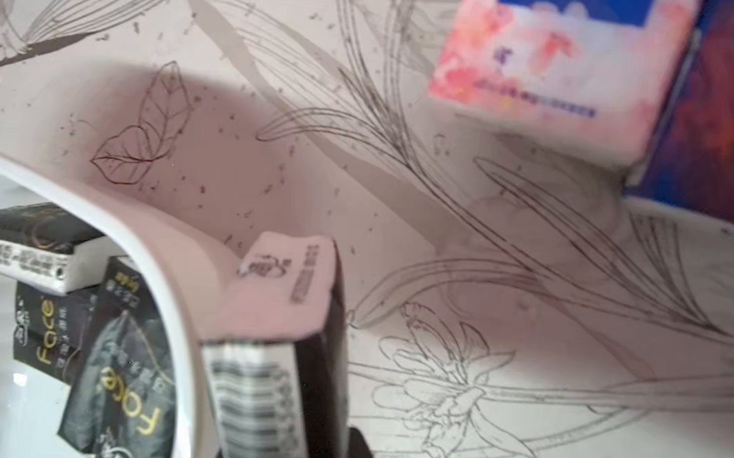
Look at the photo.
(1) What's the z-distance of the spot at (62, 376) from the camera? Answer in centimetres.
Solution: 18.1 centimetres
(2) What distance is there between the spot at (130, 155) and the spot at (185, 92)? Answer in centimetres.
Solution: 4.1 centimetres
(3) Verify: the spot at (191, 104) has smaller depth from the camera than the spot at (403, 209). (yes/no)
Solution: No
